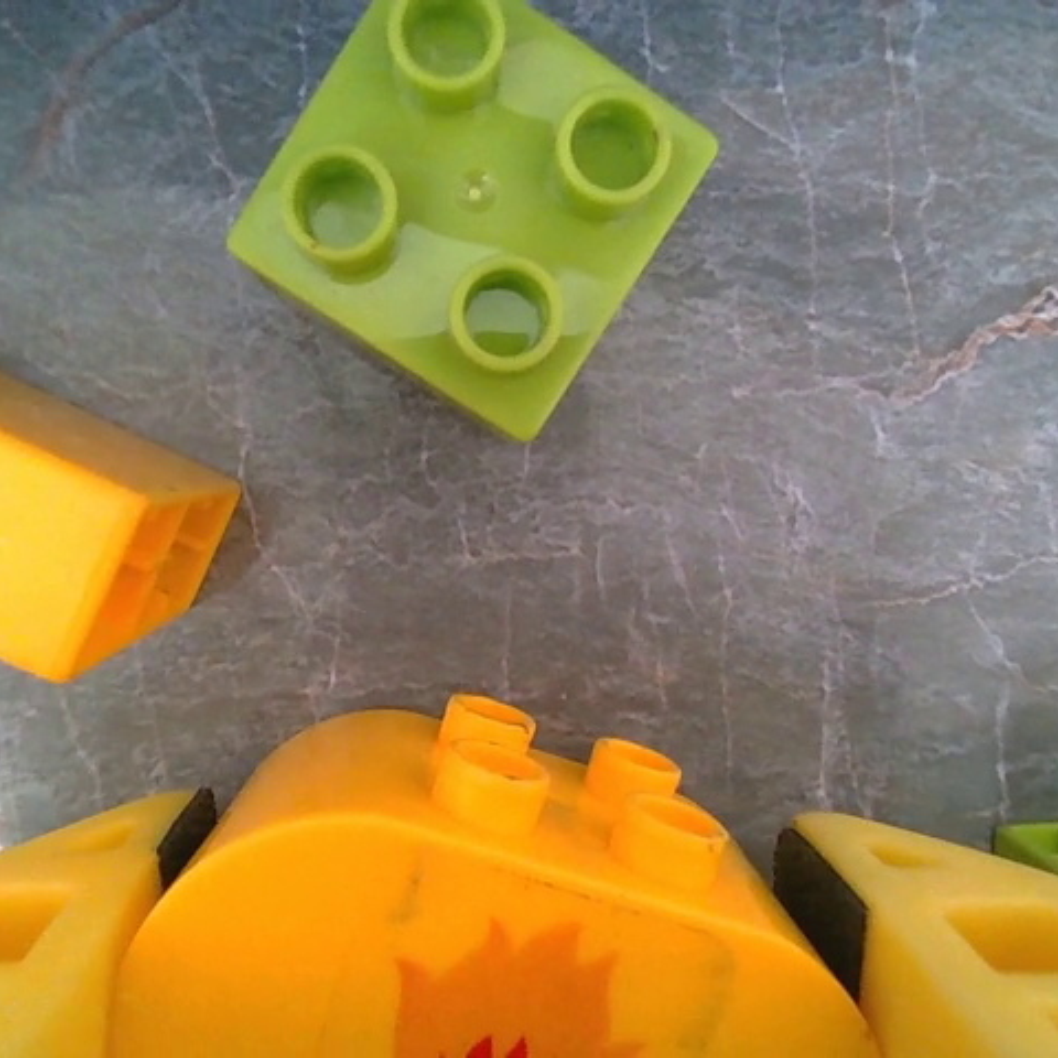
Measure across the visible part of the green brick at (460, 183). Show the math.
Actual span ≈ 3.1 cm
Opposite edges: (319, 93), (627, 290)
Apparent span = √((627 - 319)² + (290 - 93)²) = 366 px
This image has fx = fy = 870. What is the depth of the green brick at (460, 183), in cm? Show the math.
Distance = focal length · actual span / apparent span = 870 · 3.1 / 366 = 7.4 cm
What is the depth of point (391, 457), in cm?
9.5
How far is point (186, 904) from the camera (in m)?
0.06
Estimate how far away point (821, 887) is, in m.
0.08
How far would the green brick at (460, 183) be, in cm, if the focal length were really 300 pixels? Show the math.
Distance = focal length · actual span / apparent span = 300 · 3.1 / 366 = 2.5 cm
